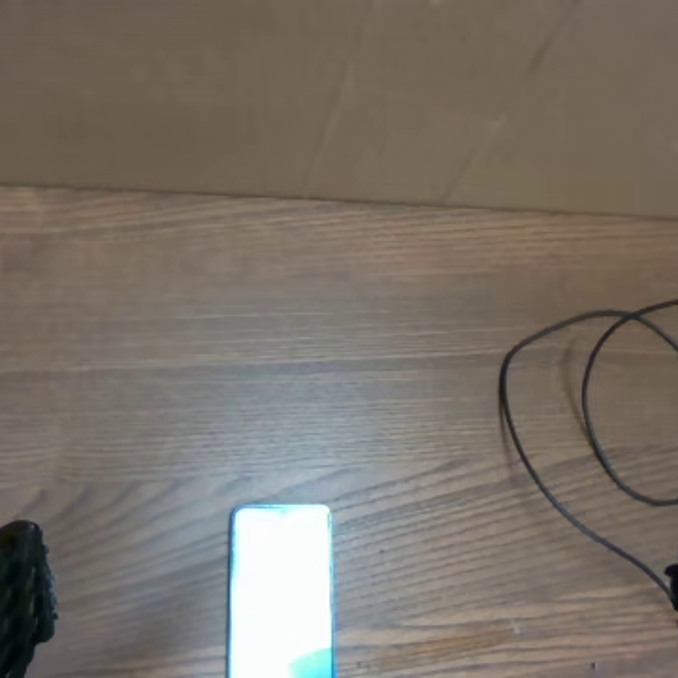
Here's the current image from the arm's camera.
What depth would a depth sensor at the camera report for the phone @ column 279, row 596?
17.6 inches
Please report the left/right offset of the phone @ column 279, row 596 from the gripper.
left by 1.9 inches
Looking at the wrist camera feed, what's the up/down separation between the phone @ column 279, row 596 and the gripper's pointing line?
down by 11.5 inches
